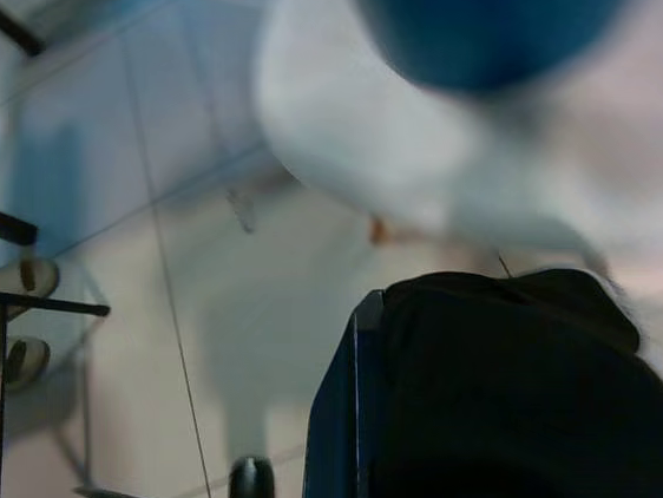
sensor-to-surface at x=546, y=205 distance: 0.33 meters.
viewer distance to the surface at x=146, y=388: 0.86 meters.
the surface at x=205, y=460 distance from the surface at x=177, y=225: 0.43 meters.
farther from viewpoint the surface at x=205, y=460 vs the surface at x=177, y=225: The surface at x=177, y=225.
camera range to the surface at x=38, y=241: 1.02 meters.
